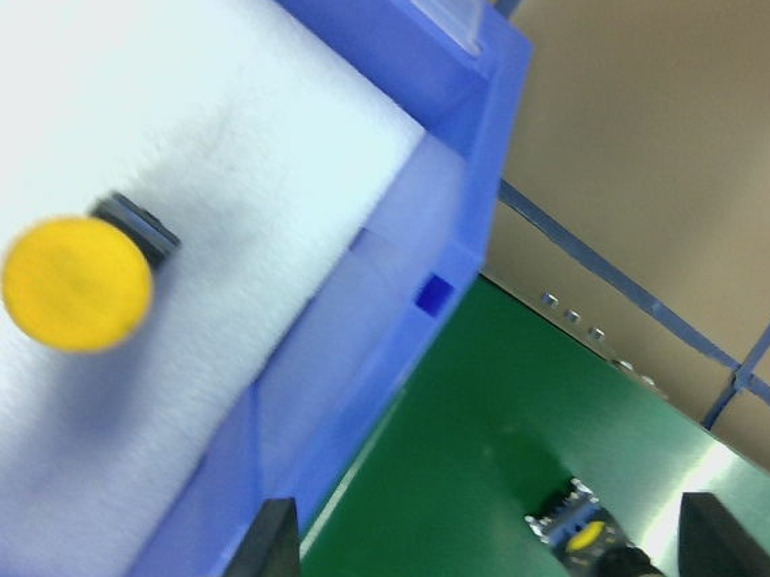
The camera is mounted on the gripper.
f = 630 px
> The yellow button at pixel x=76, y=275: lateral and vertical shift needed to align the TCP?
Left 11.2 cm, then up 5.9 cm.
> How far must the end effector move forward until its tips are level with the yellow button at pixel x=76, y=275?
1.9 cm.
